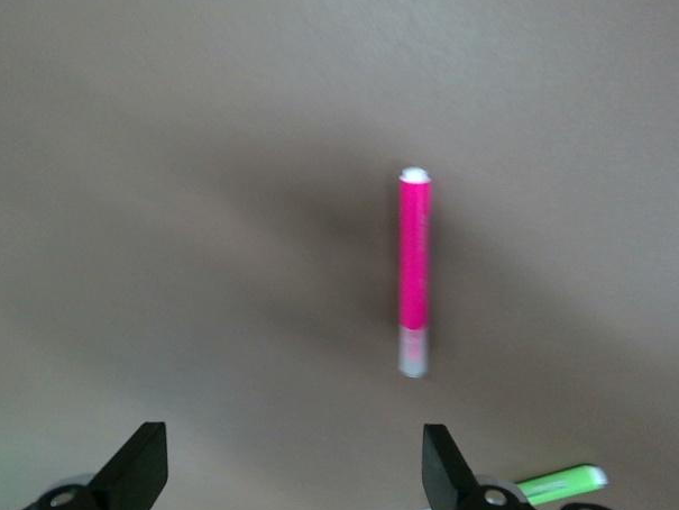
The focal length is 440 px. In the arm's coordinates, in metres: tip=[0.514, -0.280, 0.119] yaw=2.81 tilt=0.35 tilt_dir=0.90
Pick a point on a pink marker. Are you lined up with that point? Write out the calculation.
Pink marker: pixel (413, 270)
Where the gripper would land: (329, 288)
Gap right in the image ≈ 0.051 m
Gap up in the image ≈ 0.019 m
Image right, in the arm's axes = (cos(yaw), sin(yaw)) = (cos(2.81), sin(2.81)) = (-0.946, 0.326)
Image up, in the arm's axes = (-sin(yaw), cos(yaw)) = (-0.326, -0.946)
Move = gap right · image right + gap up · image up = 0.051 · (-0.946, 0.326) + 0.019 · (-0.326, -0.946) = (-0.054, -0.001) m
Target = tip + move = (0.514, -0.280) + (-0.054, -0.001) = (0.460, -0.281) m
Length of the move = √((-0.054)² + (-0.001)²) = 0.054 m
Lined up (within 0.02 m)? 0.054 ≥ 0.02, so no
